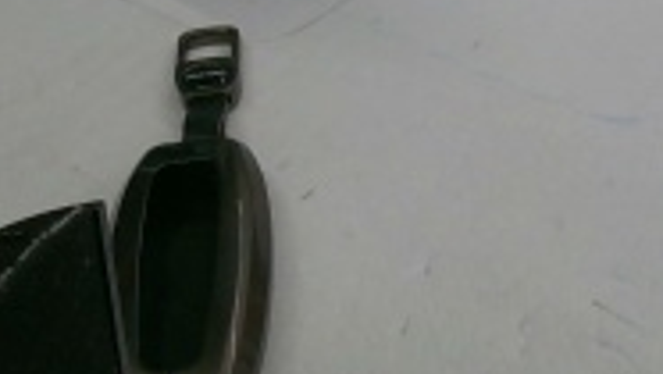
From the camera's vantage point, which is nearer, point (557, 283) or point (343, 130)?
point (557, 283)

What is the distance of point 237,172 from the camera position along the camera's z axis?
205 mm

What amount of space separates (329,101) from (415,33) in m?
0.045

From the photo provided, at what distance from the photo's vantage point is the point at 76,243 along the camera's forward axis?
0.086 m

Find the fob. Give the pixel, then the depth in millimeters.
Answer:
[190,283], 183 millimeters

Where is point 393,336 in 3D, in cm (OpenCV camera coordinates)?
(1.5, 3.6, 18.3)

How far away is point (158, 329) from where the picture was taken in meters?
0.174

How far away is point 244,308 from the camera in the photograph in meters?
0.176

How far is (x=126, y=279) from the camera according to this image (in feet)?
0.605

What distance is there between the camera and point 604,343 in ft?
0.577

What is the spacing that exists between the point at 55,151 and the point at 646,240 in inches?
6.75

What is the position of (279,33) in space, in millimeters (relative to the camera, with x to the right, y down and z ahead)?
(-17, -53, 274)

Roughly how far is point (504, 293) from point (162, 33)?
158 mm

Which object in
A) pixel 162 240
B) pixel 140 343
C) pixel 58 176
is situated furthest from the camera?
pixel 58 176

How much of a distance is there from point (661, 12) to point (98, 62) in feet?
0.645

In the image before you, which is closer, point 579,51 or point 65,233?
point 65,233

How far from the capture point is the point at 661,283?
0.185m

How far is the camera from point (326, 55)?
0.262 m
